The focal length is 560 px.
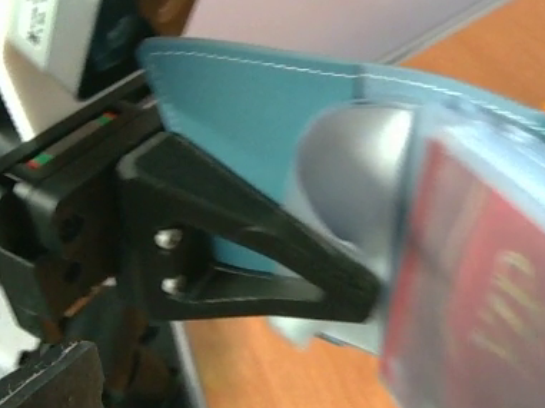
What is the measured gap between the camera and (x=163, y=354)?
21.56 inches

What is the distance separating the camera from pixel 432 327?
0.448 ft

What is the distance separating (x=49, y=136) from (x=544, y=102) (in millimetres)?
516

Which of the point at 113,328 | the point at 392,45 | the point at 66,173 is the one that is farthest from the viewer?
the point at 392,45

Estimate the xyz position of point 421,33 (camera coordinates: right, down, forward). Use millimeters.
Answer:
(201, -230, 734)

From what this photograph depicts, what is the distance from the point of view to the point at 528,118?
109 millimetres

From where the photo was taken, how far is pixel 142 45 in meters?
0.145

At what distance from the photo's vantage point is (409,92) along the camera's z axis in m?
0.122

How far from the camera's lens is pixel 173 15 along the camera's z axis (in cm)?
14.9

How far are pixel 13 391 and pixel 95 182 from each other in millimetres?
83

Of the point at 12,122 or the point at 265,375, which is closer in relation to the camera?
the point at 12,122

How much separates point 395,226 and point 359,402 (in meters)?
0.353

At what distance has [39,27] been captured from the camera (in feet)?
0.435

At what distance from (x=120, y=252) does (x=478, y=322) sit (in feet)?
0.359

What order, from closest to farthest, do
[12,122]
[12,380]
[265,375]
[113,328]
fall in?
1. [12,380]
2. [12,122]
3. [113,328]
4. [265,375]

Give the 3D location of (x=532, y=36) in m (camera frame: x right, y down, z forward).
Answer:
(0.295, -0.189, 0.601)

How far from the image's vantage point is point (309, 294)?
169mm

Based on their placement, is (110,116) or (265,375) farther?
(265,375)

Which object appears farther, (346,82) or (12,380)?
(346,82)

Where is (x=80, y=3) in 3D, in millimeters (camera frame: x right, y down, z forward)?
(-41, -43, 123)

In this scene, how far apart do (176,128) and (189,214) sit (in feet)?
0.083

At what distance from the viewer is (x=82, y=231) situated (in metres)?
0.159

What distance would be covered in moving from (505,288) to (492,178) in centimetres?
2.2
